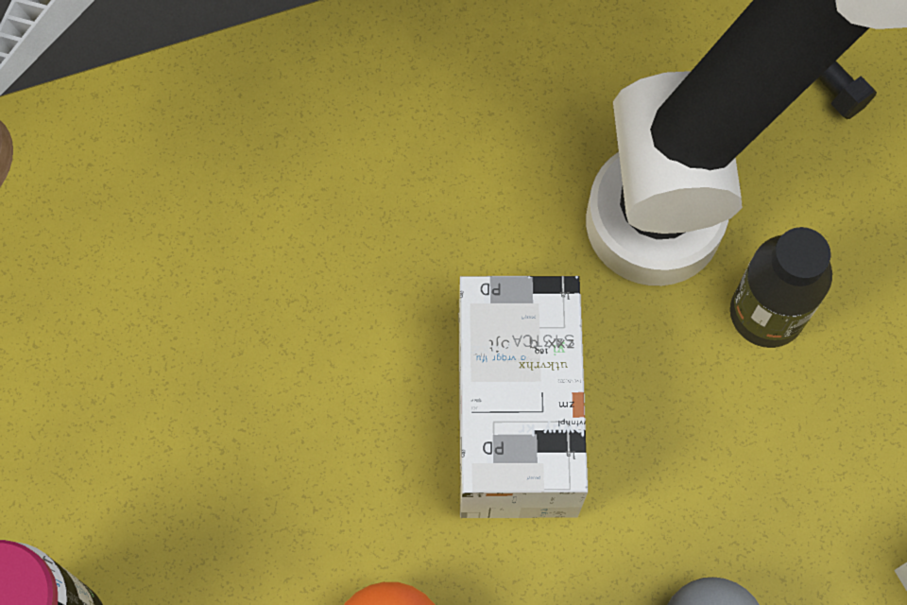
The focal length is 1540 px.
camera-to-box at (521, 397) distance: 85 centimeters
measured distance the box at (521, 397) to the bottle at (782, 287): 16 centimeters
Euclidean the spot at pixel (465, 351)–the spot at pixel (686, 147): 16 centimeters
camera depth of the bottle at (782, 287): 86 centimeters
